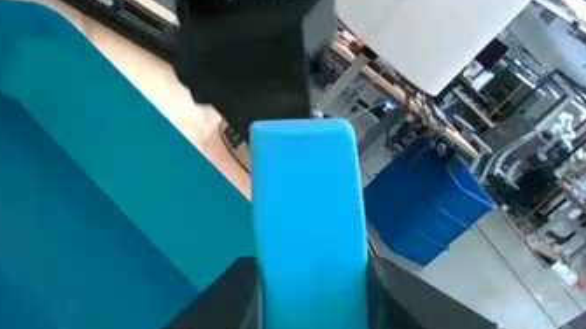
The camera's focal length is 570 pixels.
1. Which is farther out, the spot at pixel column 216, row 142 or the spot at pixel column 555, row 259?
the spot at pixel column 555, row 259
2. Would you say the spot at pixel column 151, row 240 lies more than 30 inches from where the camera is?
no
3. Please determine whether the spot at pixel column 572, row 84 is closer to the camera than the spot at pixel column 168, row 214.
no
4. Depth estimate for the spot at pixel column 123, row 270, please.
12.9 inches
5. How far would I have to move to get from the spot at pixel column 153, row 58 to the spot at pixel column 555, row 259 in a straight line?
207.5 inches
